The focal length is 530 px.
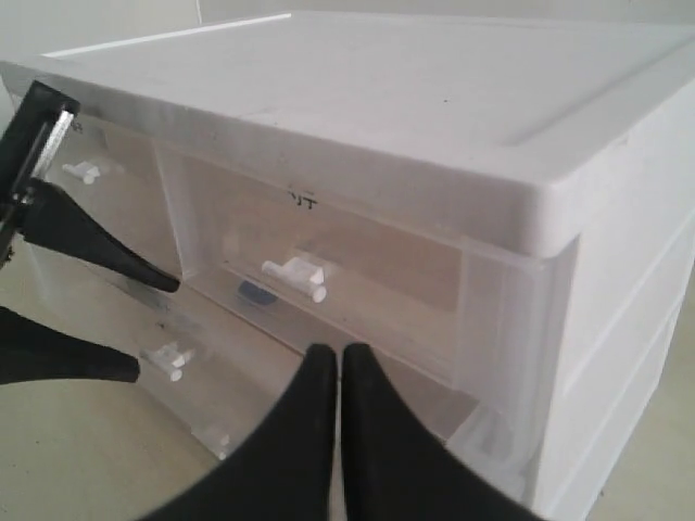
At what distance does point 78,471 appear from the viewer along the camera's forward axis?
316 mm

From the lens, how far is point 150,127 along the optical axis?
0.21m

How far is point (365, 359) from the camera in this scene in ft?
0.35

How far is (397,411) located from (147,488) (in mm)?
275

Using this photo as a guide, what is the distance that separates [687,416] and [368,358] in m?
0.35

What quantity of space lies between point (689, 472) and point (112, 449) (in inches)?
13.67

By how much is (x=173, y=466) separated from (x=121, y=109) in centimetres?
21.3

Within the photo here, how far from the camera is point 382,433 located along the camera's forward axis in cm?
8.0

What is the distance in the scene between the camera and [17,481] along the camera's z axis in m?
0.31

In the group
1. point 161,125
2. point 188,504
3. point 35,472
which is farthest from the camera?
point 35,472

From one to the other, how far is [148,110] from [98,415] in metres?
0.24

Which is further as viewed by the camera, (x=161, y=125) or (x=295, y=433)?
(x=161, y=125)

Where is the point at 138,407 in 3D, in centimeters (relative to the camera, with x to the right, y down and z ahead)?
(-13.9, 11.3, 36.2)

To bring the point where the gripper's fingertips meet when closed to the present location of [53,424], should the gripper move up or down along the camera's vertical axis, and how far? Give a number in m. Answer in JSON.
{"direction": "down", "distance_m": 0.087}

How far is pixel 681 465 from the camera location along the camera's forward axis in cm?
32.6

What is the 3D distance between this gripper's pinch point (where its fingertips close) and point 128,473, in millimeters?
254

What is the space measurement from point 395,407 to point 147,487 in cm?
27.4

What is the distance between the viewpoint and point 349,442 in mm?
88

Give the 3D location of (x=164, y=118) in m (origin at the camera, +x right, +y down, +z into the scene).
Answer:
(-0.068, -0.045, 0.202)

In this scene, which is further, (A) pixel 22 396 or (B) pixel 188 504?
(A) pixel 22 396

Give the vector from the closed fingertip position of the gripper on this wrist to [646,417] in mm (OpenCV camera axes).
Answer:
(202, 87, 242)

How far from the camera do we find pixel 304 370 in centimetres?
10.1

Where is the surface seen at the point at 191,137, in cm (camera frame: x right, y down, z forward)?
(-5.6, -3.7, 19.5)

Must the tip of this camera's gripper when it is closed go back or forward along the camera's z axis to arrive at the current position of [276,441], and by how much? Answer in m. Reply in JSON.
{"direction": "back", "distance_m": 0.043}

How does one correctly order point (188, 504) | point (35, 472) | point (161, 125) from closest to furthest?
point (188, 504)
point (161, 125)
point (35, 472)

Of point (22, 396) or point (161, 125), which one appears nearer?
point (161, 125)

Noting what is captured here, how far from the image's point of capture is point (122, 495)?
0.992ft
